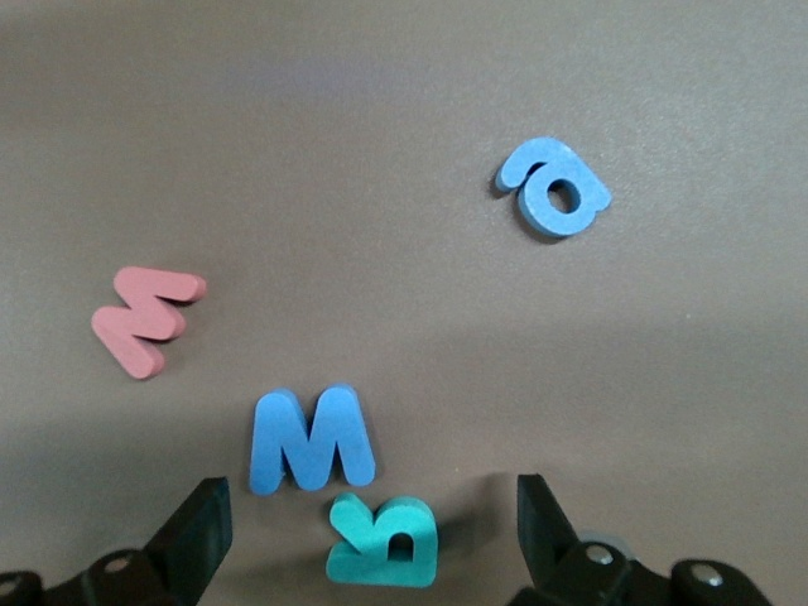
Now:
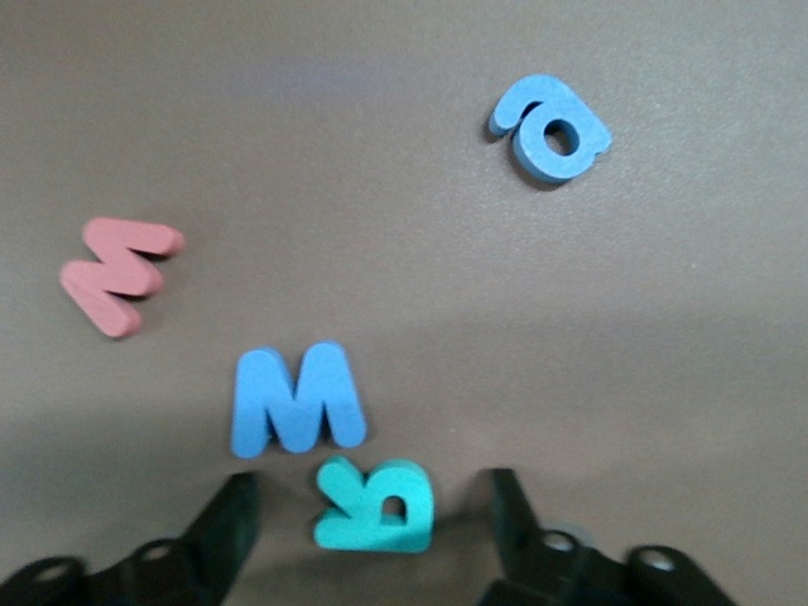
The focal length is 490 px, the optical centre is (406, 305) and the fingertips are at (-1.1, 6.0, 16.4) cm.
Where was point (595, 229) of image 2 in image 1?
[595, 280]
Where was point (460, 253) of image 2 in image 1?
[467, 301]
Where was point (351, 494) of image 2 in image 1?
[361, 531]
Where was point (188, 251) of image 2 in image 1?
[210, 297]
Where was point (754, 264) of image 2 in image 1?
[746, 315]
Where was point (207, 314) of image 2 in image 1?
[227, 357]
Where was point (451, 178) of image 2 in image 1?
[459, 231]
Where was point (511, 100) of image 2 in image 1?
[517, 161]
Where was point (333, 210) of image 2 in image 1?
[348, 260]
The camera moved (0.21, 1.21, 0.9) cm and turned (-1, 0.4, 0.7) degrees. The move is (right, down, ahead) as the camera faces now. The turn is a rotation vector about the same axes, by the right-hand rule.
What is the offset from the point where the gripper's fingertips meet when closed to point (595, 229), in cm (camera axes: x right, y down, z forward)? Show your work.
Match in image 1: (595, 280)
Lens distortion: small
Corrected for the turn = (595, 280) rotated by (1, -0.4, -0.7) degrees = (591, 269)
Shift in y = 269 − 229 = 40 px
Pixels from centre = 269 − 305 = -36 px
Depth = (focal length × move down − pixels from centre × move ahead) / shift = (490 × 1.21 − (-36) × 0.9) / 40 = (592.9 − (-32.4)) / 40 = 625.3 / 40 = 15.6 cm
Right of the camera = (x − centre x) × depth / focal length = (595 − 406) × 15.6 / 490 = 6.0 cm
Down from the camera = (y − centre y) × depth / focal length = (229 − 305) × 15.6 / 490 = -2.4 cm
Offset = (right, down, depth) − fingertips = (6.0, -2.4, 15.6) − (-1.1, 6.0, 16.4) = (7.1, -8.4, -0.8) cm
Is that point where the fingertips would close? no
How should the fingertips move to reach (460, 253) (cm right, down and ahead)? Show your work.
Match in image 1: (467, 301)
Lens distortion: small
Corrected for the turn = (467, 301) rotated by (1, -0.4, -0.7) degrees = (463, 292)
Shift in y = 292 − 253 = 39 px
Pixels from centre = 292 − 305 = -13 px
Depth = (focal length × move down − pixels from centre × move ahead) / shift = (490 × 1.21 − (-13) × 0.9) / 39 = (592.9 − (-11.7)) / 39 = 604.6 / 39 = 15.5 cm
Right of the camera = (x − centre x) × depth / focal length = (460 − 406) × 15.5 / 490 = 1.7 cm
Down from the camera = (y − centre y) × depth / focal length = (253 − 305) × 15.5 / 490 = -1.6 cm
Offset = (right, down, depth) − fingertips = (1.7, -1.6, 15.5) − (-1.1, 6.0, 16.4) = (2.8, -7.6, -0.9) cm
Is that point where the fingertips would close? no
